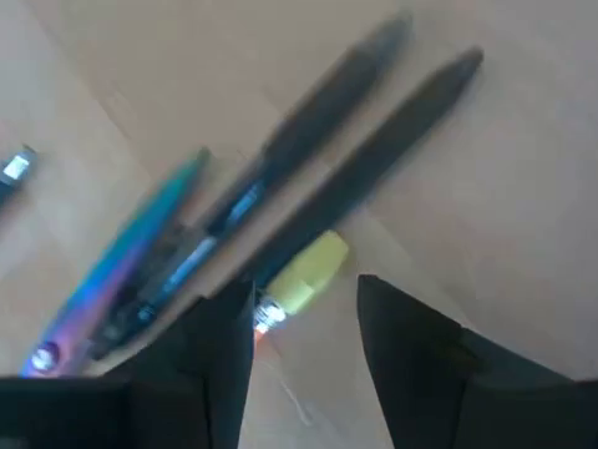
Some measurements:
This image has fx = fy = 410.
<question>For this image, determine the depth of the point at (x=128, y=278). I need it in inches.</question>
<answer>4.8 inches</answer>
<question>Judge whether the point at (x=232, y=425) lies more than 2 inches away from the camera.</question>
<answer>yes</answer>
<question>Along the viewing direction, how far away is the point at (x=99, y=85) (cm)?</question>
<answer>14.2 centimeters</answer>
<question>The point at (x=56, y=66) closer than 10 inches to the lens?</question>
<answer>yes</answer>
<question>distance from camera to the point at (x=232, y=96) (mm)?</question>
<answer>124 millimeters</answer>
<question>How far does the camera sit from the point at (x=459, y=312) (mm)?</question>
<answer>100 millimeters</answer>
